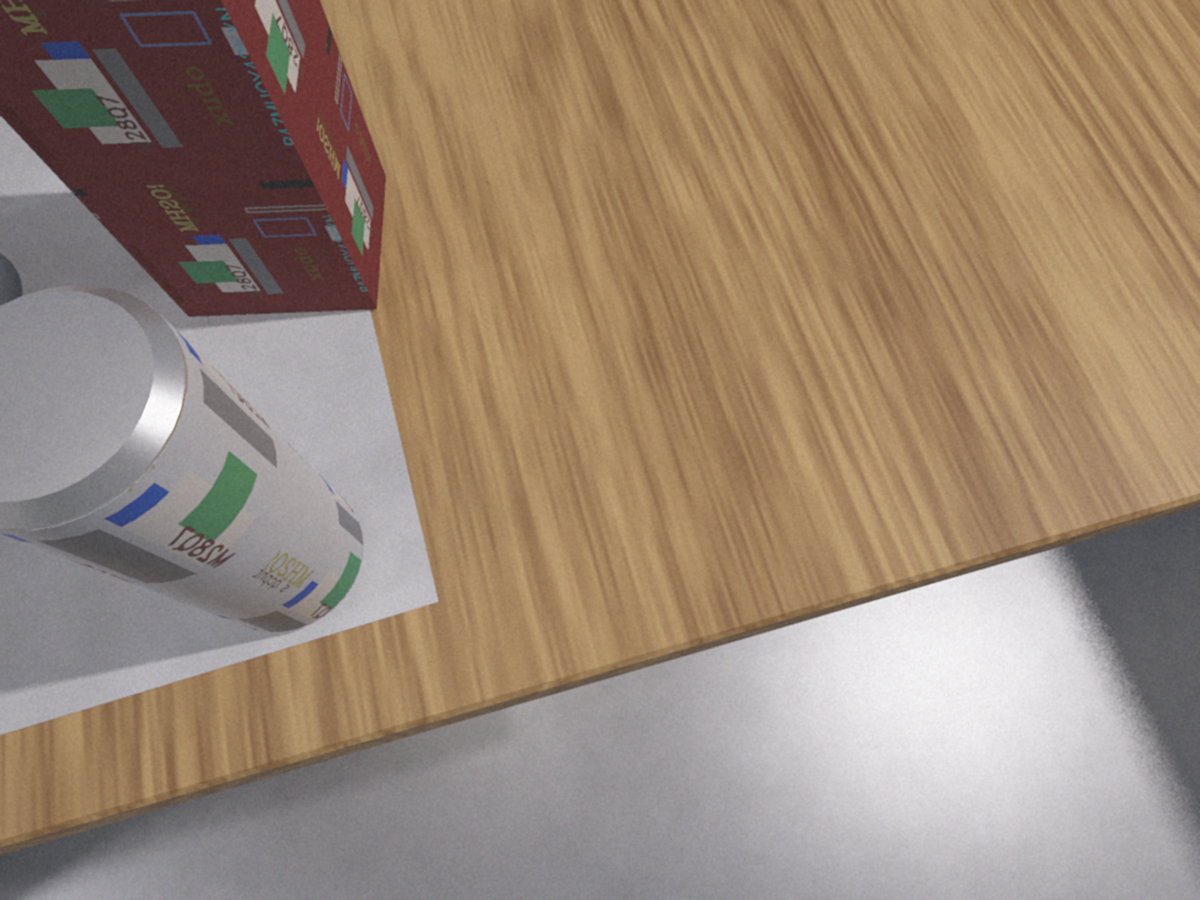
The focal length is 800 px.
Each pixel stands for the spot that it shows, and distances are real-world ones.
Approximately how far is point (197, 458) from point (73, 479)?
0.02 m

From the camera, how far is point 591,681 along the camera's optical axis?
0.28 metres

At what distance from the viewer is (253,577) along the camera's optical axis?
0.695ft

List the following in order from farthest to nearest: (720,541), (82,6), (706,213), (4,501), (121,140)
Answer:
(706,213) → (720,541) → (121,140) → (82,6) → (4,501)

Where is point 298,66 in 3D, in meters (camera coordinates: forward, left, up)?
(0.237, 0.090, 0.114)

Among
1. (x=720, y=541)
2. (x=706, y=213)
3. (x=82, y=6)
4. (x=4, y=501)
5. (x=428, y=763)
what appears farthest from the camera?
(x=428, y=763)

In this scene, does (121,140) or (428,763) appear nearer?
(121,140)

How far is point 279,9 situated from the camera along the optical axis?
22.3 cm

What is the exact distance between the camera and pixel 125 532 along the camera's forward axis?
6.36 inches

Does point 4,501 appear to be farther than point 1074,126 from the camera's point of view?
No

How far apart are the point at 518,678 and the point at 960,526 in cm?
16.3

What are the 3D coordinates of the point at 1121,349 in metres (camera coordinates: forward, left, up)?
(0.307, -0.201, 0.039)

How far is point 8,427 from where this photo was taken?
0.495 ft

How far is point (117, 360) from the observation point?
15.6 cm

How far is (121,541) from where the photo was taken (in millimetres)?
164

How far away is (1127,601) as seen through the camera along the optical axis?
3.345 ft

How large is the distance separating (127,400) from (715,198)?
0.25 m

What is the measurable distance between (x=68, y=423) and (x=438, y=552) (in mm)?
142

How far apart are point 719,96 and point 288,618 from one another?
0.915 feet

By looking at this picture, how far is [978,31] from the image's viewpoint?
367mm

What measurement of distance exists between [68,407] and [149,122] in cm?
10.9

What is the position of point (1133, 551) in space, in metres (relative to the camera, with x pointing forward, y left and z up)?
(1.043, -0.698, -0.133)
